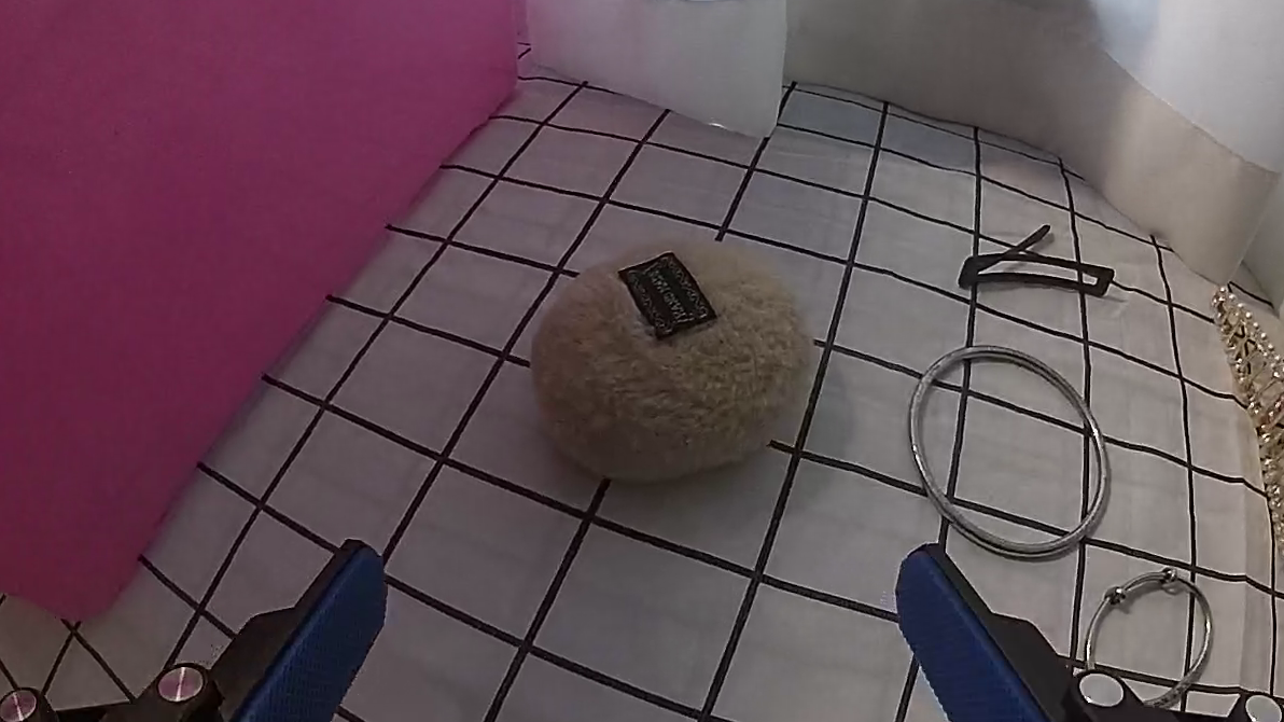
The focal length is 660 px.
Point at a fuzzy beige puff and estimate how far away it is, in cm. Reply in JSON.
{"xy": [632, 404], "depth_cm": 15.4}
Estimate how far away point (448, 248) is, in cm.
23.4
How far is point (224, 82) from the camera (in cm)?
13.5
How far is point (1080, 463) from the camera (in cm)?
17.5
